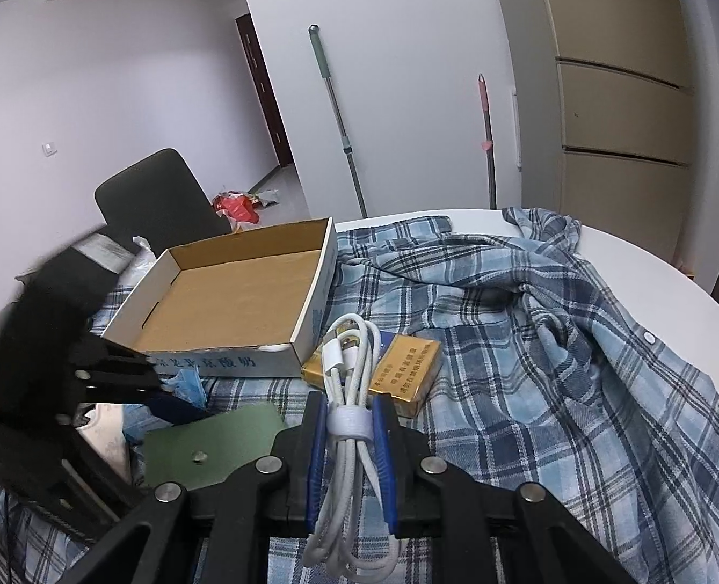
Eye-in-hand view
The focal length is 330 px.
Camera distance of point <438, 176>?
=> 1286 millimetres
Which sits closer to the camera, point <382, 103> or point <181, 59>, in this frame?
=> point <382, 103>
Range to point <349, 353>?
=> 137 millimetres
